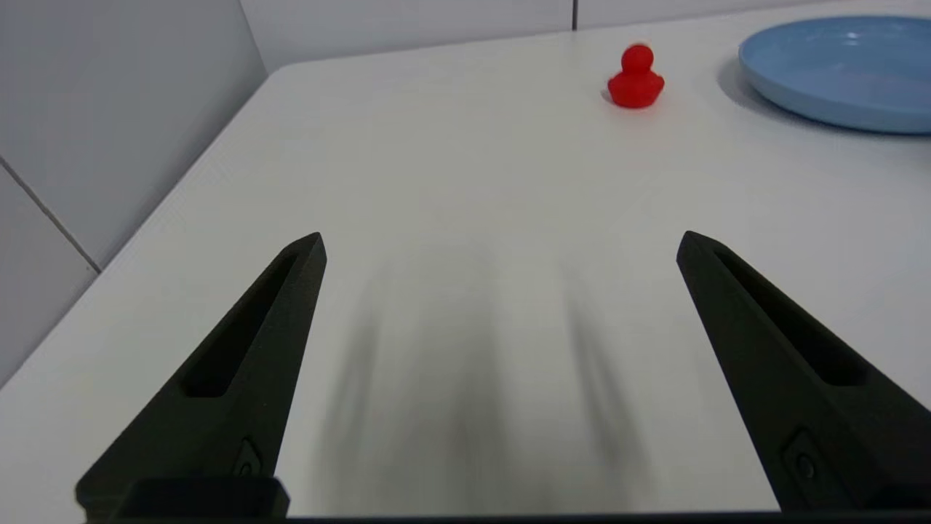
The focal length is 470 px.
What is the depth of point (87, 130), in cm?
31.4
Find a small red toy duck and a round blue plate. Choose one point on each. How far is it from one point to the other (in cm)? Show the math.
Small red toy duck: at (635, 86), depth ≈ 38.1 cm
Round blue plate: at (838, 68), depth ≈ 40.3 cm
Difference in the image plane ≈ 18.7 cm
Depth difference = 40.3 − 38.1 = 2.2 cm
Distance = √(difference in the image plane² + depth difference²) = √(18.7² + 2.2²) = 18.8 cm
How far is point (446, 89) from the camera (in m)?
0.472
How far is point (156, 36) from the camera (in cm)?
39.0
